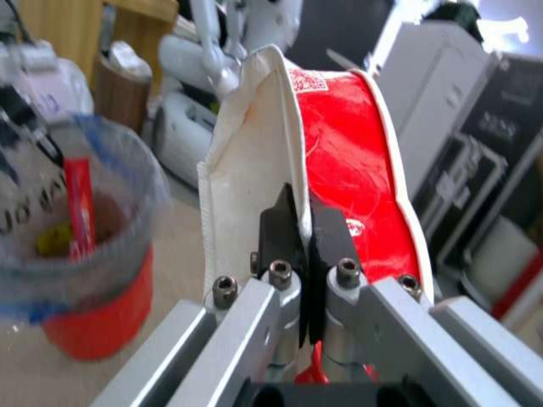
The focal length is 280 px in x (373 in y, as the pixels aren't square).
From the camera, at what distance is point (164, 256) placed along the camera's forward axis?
2.961ft

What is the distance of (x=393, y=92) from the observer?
5.405ft

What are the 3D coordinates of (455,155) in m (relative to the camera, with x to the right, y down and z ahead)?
(1.202, -0.237, 1.804)

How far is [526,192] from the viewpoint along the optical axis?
1881 mm

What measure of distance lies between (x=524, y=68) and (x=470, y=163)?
79.0 centimetres

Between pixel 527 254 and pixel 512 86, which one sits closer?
pixel 527 254

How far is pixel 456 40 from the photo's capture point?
4.633ft

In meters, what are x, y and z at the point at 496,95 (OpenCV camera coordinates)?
(1.745, -0.635, 2.136)

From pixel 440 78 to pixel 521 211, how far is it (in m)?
1.065

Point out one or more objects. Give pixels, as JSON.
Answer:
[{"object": "trash bin", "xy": [95, 317]}]

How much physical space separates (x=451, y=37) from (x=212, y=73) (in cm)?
122.5

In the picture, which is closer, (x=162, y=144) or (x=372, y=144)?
(x=372, y=144)

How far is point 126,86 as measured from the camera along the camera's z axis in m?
1.169

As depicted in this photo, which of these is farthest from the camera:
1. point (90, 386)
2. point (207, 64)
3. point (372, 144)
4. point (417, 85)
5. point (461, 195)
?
point (461, 195)

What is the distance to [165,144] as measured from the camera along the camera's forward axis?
1211 millimetres

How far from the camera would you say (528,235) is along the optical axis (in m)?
1.754

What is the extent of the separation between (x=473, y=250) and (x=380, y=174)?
221.8cm

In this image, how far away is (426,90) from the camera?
1489 millimetres
